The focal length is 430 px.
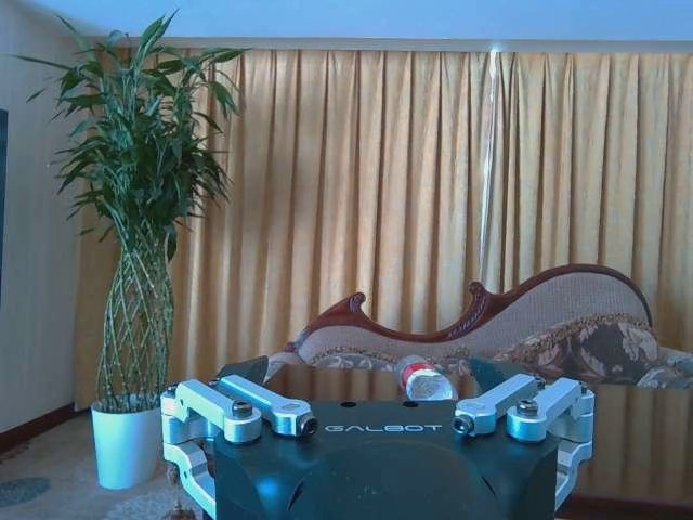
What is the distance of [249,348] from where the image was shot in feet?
8.658

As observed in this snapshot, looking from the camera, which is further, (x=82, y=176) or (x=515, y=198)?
(x=515, y=198)

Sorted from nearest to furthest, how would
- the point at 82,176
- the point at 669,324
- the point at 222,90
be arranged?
the point at 82,176, the point at 222,90, the point at 669,324

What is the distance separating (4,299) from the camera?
7.122ft

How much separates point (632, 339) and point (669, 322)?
109.6 cm

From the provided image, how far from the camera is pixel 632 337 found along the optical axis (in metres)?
1.690

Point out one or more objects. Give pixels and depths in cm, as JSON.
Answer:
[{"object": "bottle", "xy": [425, 382], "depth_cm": 65.2}]

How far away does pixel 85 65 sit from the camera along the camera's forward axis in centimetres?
179.4

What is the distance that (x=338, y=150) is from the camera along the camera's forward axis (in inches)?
102.61

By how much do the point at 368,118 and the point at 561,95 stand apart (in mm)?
1170

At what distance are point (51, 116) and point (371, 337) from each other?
2198mm

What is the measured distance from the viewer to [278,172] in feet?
8.612

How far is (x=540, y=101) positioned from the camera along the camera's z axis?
8.379 ft

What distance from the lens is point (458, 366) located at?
1787 mm

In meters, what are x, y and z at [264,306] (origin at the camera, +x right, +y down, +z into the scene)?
(-0.518, 0.249, 2.644)

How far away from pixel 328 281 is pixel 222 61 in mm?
1319

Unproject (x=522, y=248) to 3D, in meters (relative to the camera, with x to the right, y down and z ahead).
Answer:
(1.045, -0.103, 2.552)

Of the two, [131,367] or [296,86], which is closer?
[131,367]
